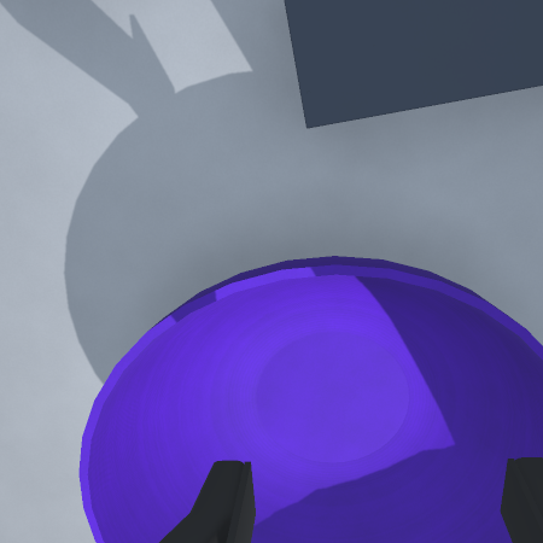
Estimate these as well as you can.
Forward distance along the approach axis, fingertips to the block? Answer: 92 mm
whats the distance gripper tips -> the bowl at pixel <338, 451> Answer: 133 mm
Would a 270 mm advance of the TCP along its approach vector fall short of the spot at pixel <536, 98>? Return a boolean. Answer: False
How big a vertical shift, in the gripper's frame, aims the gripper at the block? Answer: Up by 104 mm
